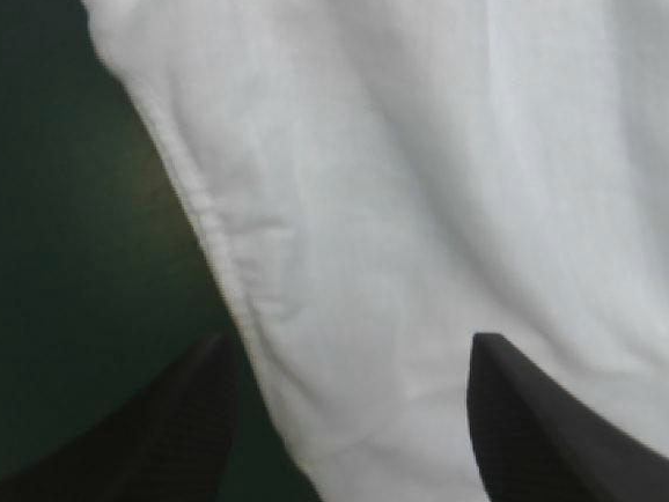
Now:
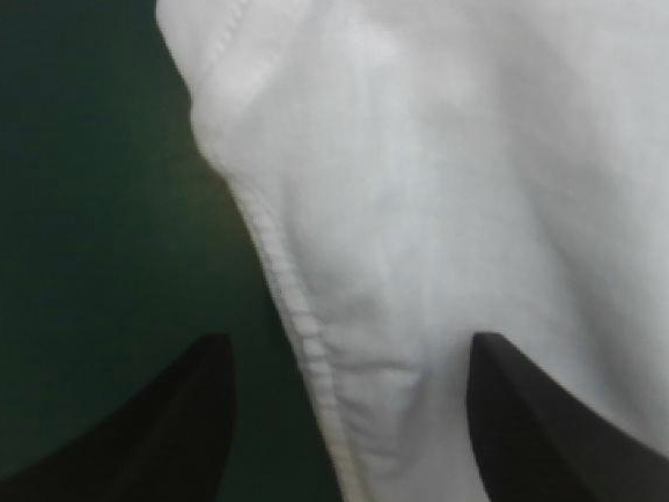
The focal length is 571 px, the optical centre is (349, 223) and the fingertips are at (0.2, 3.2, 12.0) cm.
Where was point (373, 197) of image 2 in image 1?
[240, 81]
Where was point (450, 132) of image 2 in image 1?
[297, 28]
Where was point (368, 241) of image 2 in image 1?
[240, 117]
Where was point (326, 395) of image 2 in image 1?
[224, 261]
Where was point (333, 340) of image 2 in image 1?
[223, 211]
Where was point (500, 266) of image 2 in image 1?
[349, 137]
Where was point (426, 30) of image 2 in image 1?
out of view
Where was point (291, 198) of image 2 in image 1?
[175, 87]
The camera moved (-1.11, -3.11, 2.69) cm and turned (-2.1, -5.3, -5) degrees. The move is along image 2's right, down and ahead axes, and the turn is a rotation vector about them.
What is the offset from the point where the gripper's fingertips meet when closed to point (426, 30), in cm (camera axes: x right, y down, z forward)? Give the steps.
Same point in image 1: out of view, so can't triangulate
Depth by eye ≈ 10.4 cm
Right of the camera = (x − centre x) × depth ÷ focal length = (426 − 349) × 10.4 ÷ 571 = 1.4 cm
Down from the camera = (y − centre y) × depth ÷ focal length = (30 − 223) × 10.4 ÷ 571 = -3.5 cm
From the fingertips = (right, down, depth) − fingertips = (1.4, -3.5, 10.4) − (0.2, 3.2, 12.0) = (1.2, -6.7, -1.6) cm
Between the fingers? no
